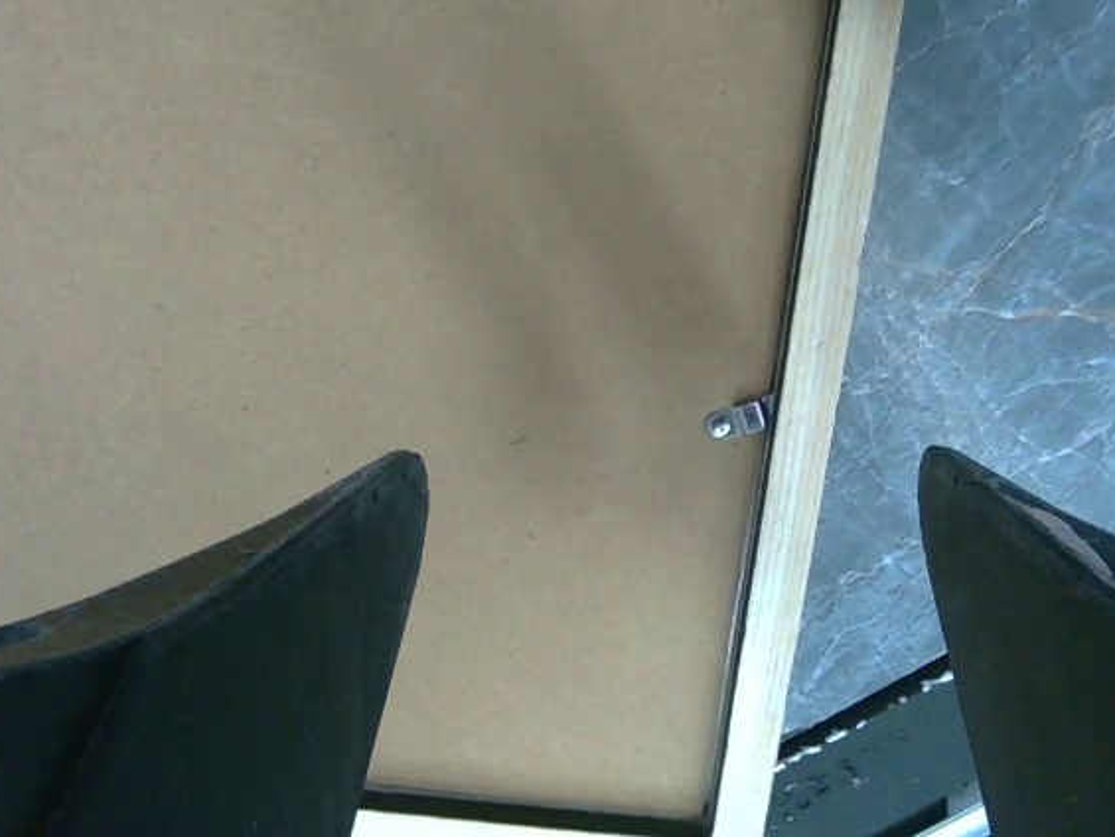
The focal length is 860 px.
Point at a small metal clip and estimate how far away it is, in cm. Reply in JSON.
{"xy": [739, 421], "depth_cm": 23.4}
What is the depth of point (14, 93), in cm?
21.1
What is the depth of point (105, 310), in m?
0.222
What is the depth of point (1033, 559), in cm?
10.2
